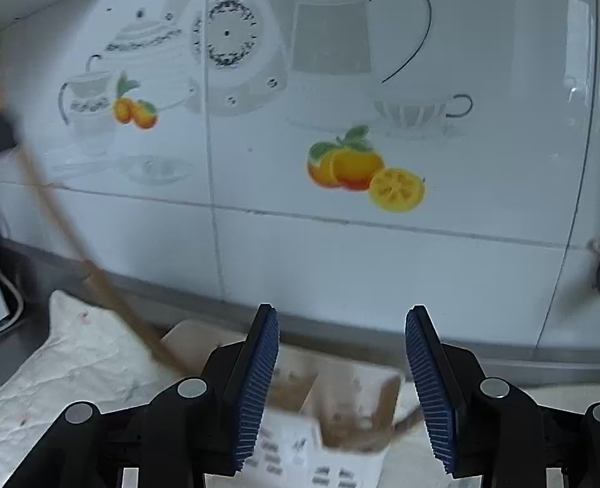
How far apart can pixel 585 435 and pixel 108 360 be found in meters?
0.530

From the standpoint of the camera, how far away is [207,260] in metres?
0.406

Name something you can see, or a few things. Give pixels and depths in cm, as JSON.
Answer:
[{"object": "holder", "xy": [340, 459], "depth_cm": 25.5}]

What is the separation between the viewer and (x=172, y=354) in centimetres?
28.1

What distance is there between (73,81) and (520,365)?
571 mm

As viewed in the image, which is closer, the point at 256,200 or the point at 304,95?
the point at 304,95

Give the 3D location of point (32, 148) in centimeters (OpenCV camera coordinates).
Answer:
(-38.9, -12.7, 45.0)

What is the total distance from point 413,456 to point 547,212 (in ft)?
0.878

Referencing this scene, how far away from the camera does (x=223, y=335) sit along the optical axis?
332mm

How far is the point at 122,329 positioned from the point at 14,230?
32.2cm

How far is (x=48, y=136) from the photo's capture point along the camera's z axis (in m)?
0.427

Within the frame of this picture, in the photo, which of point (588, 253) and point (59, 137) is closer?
point (588, 253)

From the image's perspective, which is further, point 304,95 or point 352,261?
point 352,261

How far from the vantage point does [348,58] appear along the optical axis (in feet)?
0.907

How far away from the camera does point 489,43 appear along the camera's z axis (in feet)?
0.772

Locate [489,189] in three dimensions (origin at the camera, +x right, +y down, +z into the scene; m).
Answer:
(0.149, -0.042, 0.280)

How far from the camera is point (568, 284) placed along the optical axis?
0.285 meters

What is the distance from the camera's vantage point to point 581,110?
0.747 feet
